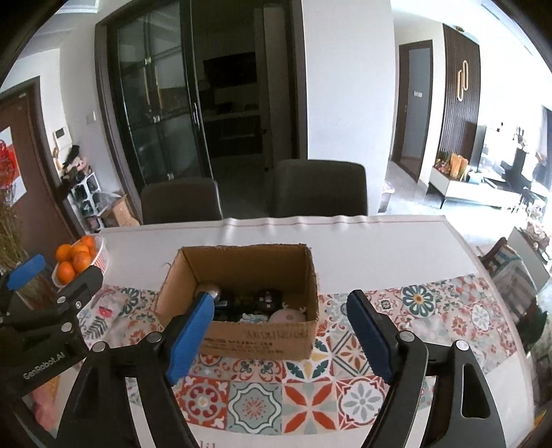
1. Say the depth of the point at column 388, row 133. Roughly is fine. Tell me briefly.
About 121 cm from the camera.
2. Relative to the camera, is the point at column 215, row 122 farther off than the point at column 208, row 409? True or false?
true
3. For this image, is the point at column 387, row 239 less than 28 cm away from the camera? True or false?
false
